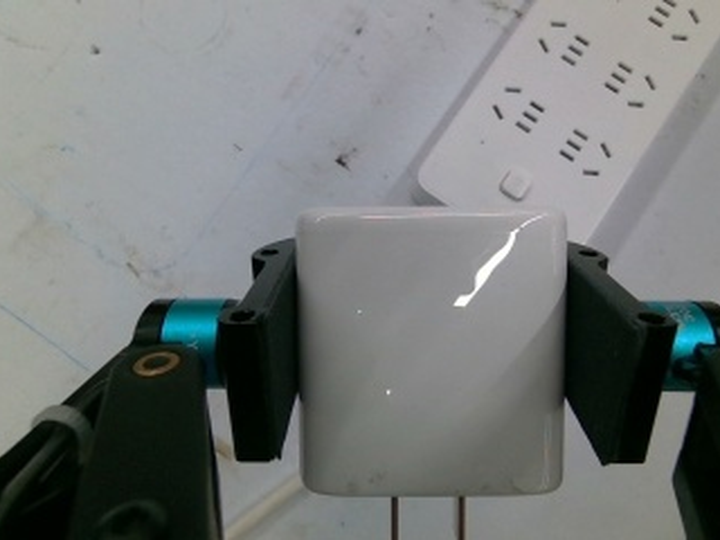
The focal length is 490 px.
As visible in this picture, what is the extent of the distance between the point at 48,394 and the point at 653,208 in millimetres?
338

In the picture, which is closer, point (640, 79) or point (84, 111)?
point (640, 79)

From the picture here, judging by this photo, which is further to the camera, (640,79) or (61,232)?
(61,232)

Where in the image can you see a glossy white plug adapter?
(428, 347)

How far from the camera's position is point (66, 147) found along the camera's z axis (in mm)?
278

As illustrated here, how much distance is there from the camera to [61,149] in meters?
0.278

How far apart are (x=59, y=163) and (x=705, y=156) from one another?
1.168 feet

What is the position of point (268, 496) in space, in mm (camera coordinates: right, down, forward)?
(-46, 115, 250)

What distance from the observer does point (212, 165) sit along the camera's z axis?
27.2 cm

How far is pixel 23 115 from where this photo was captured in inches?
11.07

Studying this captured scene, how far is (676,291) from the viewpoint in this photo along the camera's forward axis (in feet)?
0.822

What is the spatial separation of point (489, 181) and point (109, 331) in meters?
0.212

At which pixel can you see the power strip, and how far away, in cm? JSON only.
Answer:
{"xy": [590, 106], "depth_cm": 23.4}

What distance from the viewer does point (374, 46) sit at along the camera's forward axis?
0.274 metres

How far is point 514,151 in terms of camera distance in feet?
0.767

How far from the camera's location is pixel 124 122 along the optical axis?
0.277 metres

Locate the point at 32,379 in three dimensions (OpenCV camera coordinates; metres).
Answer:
(-0.173, 0.058, 0.264)

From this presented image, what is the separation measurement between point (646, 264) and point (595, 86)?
0.097m

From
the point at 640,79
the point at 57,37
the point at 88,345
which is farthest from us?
the point at 57,37
